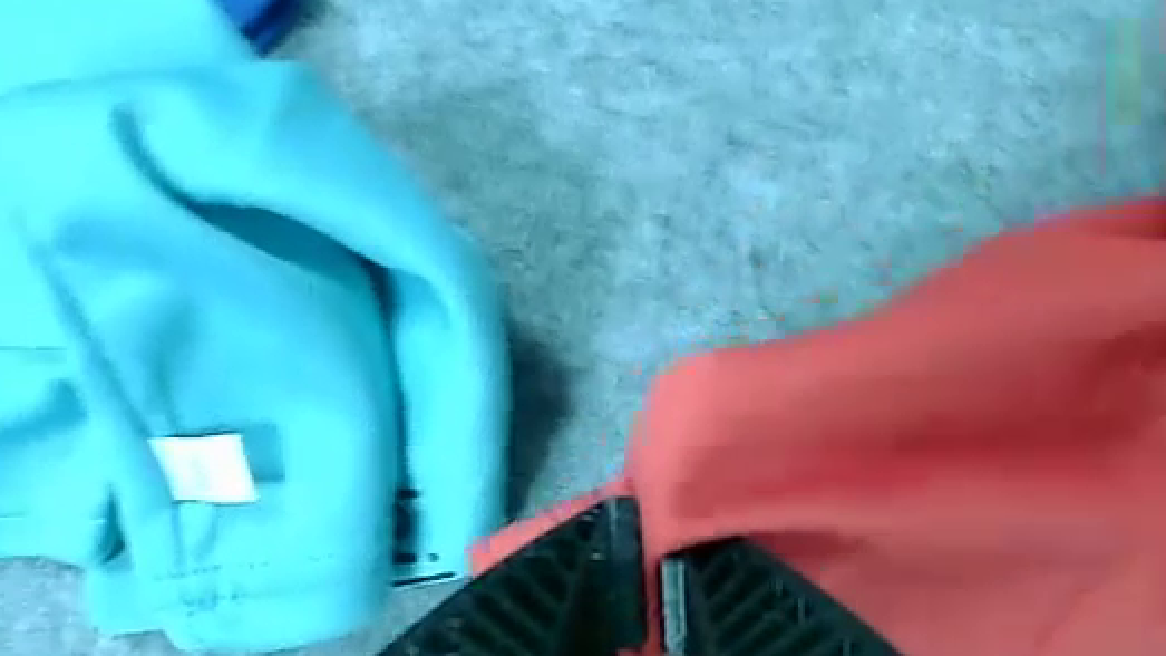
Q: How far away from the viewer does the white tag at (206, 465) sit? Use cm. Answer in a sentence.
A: The range from the camera to the white tag at (206, 465) is 20.1 centimeters.
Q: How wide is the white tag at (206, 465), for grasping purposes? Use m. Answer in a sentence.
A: Side to side, the width of the white tag at (206, 465) is about 0.016 meters.
